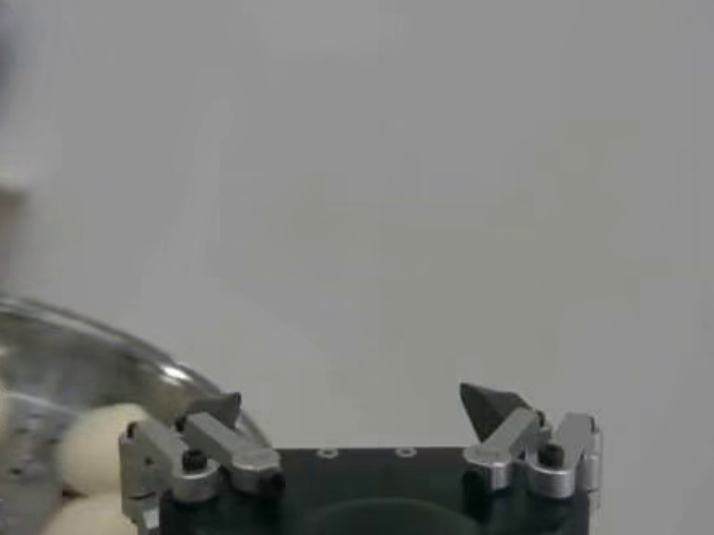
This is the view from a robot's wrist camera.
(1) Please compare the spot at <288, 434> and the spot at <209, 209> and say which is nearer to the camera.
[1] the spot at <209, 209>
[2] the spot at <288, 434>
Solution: 2
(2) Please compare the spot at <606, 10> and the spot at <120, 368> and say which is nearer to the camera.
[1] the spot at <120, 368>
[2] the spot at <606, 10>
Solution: 1
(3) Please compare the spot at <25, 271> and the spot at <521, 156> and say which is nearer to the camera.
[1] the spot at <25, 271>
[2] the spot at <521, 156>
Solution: 2
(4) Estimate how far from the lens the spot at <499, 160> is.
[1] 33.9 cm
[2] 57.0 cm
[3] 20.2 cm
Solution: 2
